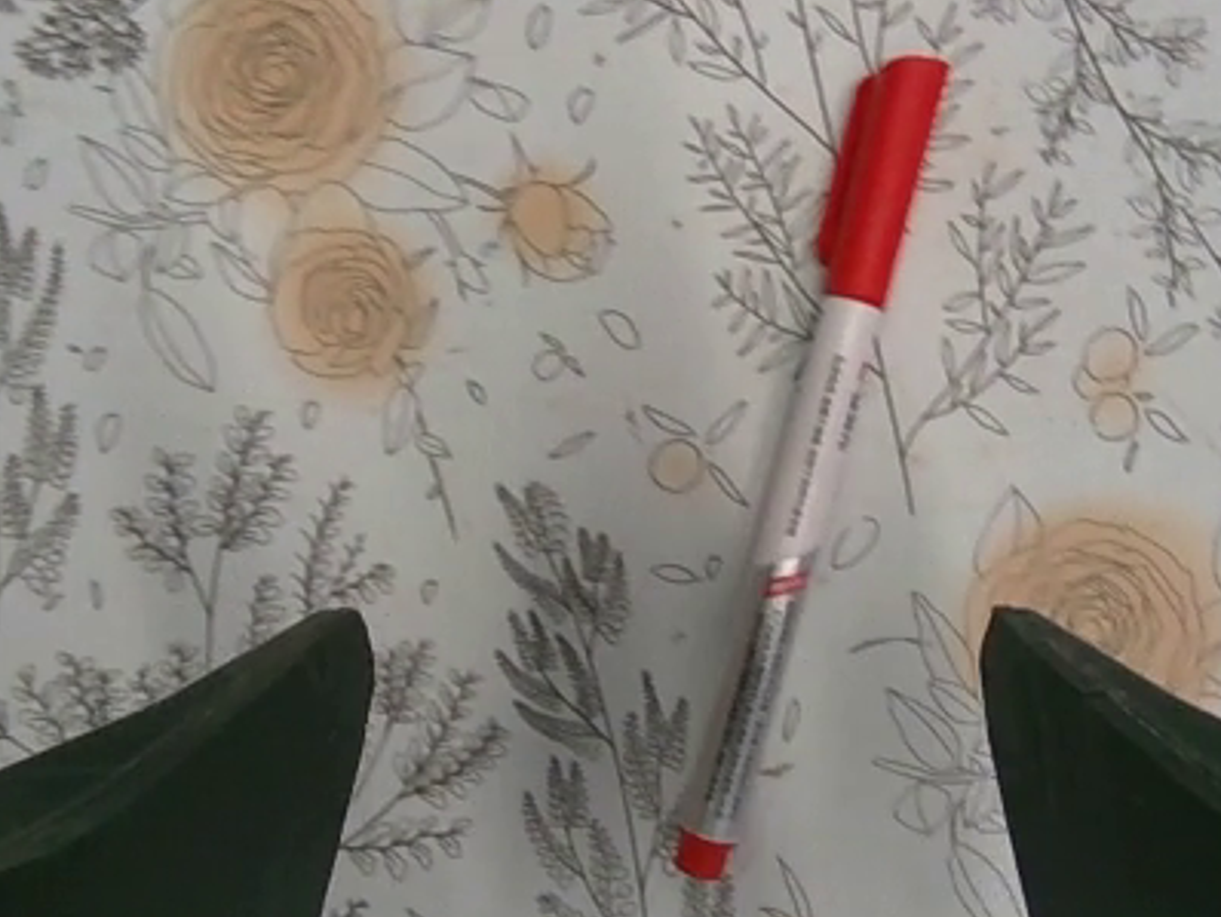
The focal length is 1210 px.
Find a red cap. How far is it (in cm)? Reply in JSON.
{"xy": [885, 145], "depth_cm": 19.6}
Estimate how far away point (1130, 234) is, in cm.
20.6
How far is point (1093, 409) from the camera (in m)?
0.206
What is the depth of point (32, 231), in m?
0.213
